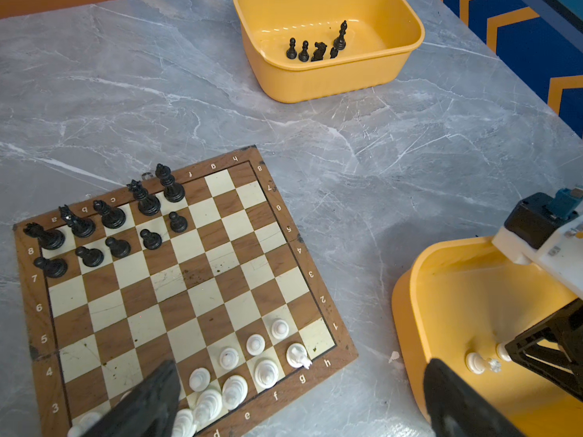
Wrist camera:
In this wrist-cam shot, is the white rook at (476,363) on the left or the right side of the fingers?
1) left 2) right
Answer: 2)
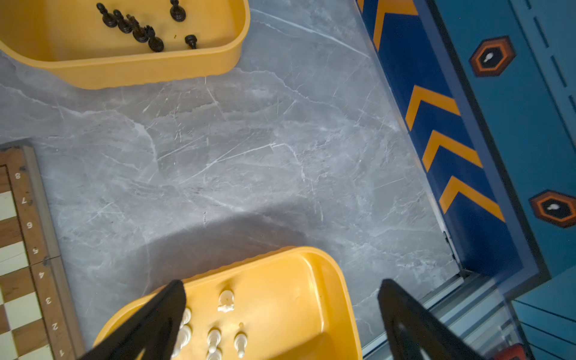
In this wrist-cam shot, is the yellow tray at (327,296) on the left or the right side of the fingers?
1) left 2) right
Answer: 2)
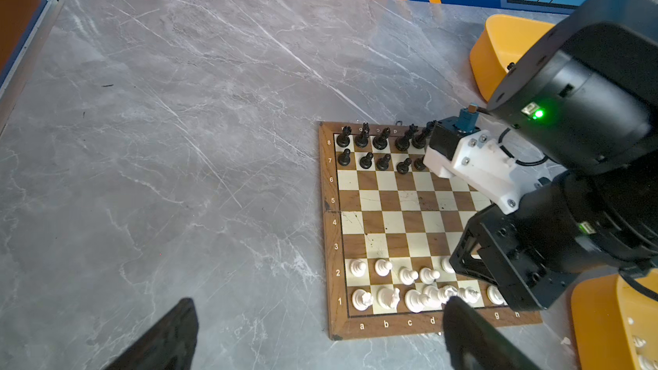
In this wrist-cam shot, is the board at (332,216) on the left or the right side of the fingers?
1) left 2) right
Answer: 2)
